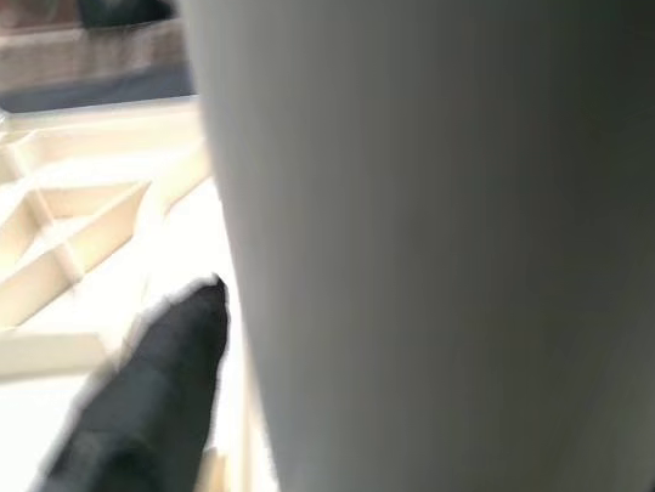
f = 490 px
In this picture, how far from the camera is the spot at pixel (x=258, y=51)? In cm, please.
4.6cm
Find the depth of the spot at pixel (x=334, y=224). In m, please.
0.051m
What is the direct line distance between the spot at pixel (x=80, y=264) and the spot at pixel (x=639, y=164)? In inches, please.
12.9in
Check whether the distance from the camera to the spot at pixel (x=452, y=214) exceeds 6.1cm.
nope
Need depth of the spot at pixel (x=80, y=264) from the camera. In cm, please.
31.3cm
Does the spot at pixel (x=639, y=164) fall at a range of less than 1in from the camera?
nope
